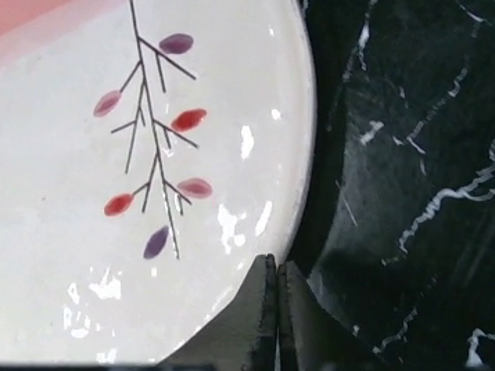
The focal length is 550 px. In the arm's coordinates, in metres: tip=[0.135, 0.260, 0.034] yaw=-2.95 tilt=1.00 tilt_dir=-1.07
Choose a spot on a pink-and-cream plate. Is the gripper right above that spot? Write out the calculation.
Pink-and-cream plate: at (89, 100)
Spot straight below the gripper: (303, 270)
Offset right in the picture ≈ -0.080 m
Offset up in the picture ≈ 0.060 m
Picture right, in the arm's axes = (cos(yaw), sin(yaw)) = (cos(-2.95), sin(-2.95)) = (-0.982, -0.190)
Picture up, in the arm's axes = (-sin(yaw), cos(yaw)) = (0.190, -0.982)
Move = offset right · picture right + offset up · picture up = -0.080 · (-0.982, -0.190) + 0.060 · (0.190, -0.982) = (0.090, -0.044) m
Goal = tip + move = (0.135, 0.260) + (0.090, -0.044) = (0.225, 0.216) m
Length of the move = √(0.090² + (-0.044)²) = 0.100 m
Lined up (within 0.02 m)? 0.100 ≥ 0.02, so no
